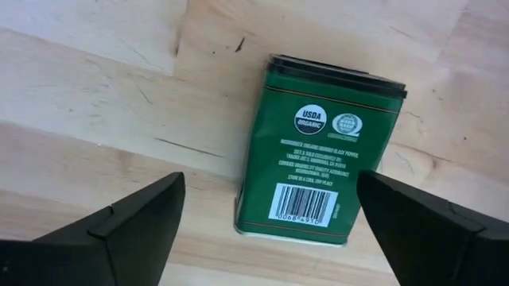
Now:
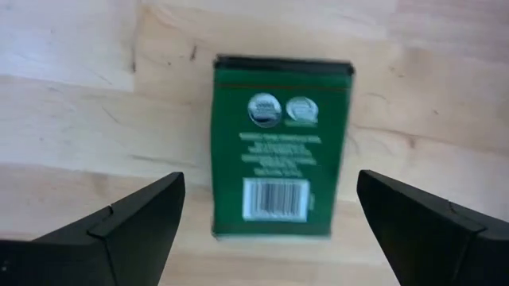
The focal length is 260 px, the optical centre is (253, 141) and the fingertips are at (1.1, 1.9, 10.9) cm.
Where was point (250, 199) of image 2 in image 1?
[278, 201]
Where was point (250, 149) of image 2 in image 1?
[288, 155]
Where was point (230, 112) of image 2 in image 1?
[276, 117]
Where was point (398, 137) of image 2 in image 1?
[422, 156]
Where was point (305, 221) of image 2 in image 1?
[326, 227]
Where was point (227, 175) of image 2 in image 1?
[260, 176]
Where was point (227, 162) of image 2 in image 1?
[263, 164]
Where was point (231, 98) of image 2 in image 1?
[281, 104]
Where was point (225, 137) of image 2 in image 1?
[266, 140]
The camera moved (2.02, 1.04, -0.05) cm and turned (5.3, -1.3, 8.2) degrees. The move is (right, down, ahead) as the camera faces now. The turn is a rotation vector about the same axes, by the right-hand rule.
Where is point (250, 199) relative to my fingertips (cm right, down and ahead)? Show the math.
Same point in image 1: (278, 201)
Lens distortion: small
Corrected for the turn = (278, 201) rotated by (-5.3, 1.3, -8.2) degrees = (295, 222)
Shift in x = 295 - 250 = 45 px
Pixels from centre = 295 - 253 = 42 px
Depth = (focal length * move right - pixels from centre * move ahead) / shift = (260 * 2.02 - 42 * (-0.05)) / 45 = (525.2 - (-2.1)) / 45 = 527.3 / 45 = 11.7 cm
Right of the camera = (x - centre x) * depth / focal length = (250 - 253) * 11.7 / 260 = -0.1 cm
Down from the camera = (y - centre y) * depth / focal length = (199 - 141) * 11.7 / 260 = 2.6 cm
Offset = (right, down, depth) - fingertips = (-0.1, 2.6, 11.7) - (1.1, 1.9, 10.9) = (-1.2, 0.7, 0.8) cm
Between the fingers? yes
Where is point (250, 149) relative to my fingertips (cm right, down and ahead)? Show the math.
Same point in image 1: (288, 155)
Lens distortion: small
Corrected for the turn = (288, 155) rotated by (-5.3, 1.3, -8.2) degrees = (298, 174)
Shift in x = 298 - 250 = 48 px
Pixels from centre = 298 - 253 = 45 px
Depth = (focal length * move right - pixels from centre * move ahead) / shift = (260 * 2.02 - 45 * (-0.05)) / 48 = (525.2 - (-2.25)) / 48 = 527.45 / 48 = 11.0 cm
Right of the camera = (x - centre x) * depth / focal length = (250 - 253) * 11.0 / 260 = -0.1 cm
Down from the camera = (y - centre y) * depth / focal length = (149 - 141) * 11.0 / 260 = 0.3 cm
Offset = (right, down, depth) - fingertips = (-0.1, 0.3, 11.0) - (1.1, 1.9, 10.9) = (-1.2, -1.6, 0.1) cm
Between the fingers? maybe
